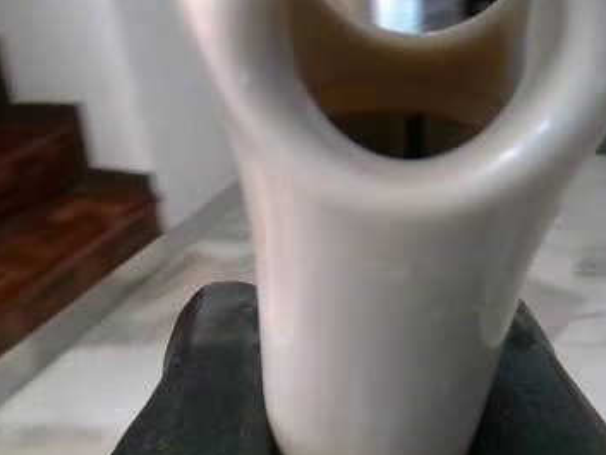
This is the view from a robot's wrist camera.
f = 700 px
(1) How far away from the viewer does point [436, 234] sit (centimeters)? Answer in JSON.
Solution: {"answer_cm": 6.0}
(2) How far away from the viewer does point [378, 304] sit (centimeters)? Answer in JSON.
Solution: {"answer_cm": 6.4}
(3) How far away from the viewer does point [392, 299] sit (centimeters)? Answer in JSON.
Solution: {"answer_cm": 6.3}
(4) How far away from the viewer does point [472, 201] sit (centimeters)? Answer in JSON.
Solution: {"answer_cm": 5.9}
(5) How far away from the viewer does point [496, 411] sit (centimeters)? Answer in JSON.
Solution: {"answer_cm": 7.0}
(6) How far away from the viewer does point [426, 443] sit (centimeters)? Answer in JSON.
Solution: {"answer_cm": 6.0}
